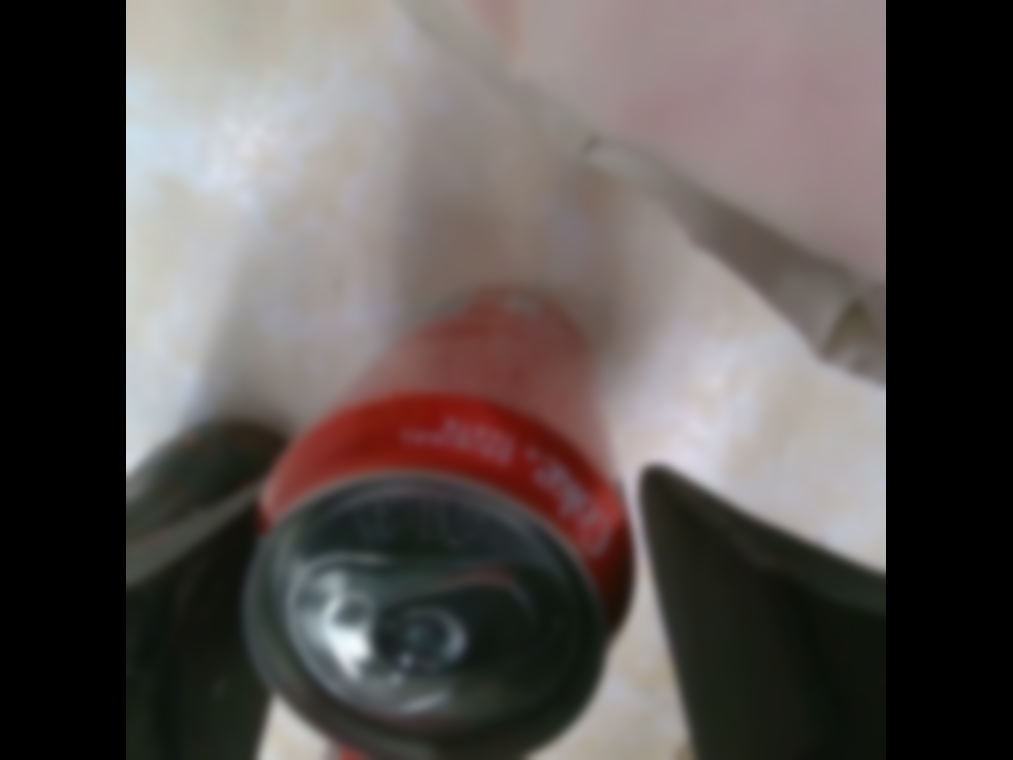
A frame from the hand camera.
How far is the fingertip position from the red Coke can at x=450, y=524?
61 mm
